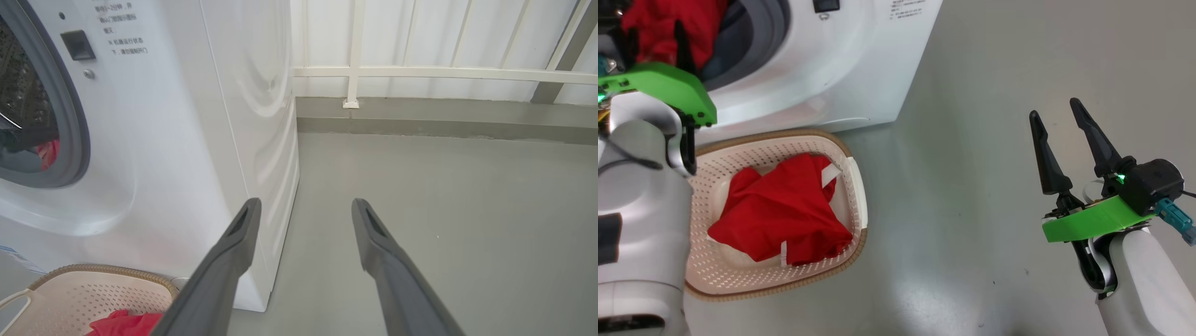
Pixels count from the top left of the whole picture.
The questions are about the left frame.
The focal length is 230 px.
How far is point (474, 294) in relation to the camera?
462 mm

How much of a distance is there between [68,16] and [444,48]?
47.87 inches

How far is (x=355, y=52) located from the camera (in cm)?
94.4

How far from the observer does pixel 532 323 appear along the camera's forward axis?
408mm

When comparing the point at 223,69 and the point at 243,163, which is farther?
the point at 243,163

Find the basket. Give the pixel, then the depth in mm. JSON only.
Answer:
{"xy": [94, 292], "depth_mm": 413}

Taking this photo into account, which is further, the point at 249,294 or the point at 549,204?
the point at 549,204

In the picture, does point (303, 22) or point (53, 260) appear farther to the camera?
point (303, 22)

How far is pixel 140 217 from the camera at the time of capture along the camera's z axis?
287 millimetres

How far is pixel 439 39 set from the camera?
935 millimetres

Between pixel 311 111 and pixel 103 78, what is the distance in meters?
0.93

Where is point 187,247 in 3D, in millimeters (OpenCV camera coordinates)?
(-150, 84, 314)

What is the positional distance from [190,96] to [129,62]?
0.05 m

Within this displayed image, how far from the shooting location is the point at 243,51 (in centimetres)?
26.5

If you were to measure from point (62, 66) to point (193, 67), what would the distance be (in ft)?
0.43

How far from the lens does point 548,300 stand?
0.44 m

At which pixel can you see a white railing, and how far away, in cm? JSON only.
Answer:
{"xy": [421, 72], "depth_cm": 96.1}

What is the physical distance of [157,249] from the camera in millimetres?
332

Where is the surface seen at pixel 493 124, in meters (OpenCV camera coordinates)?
(0.783, -0.247, 0.887)
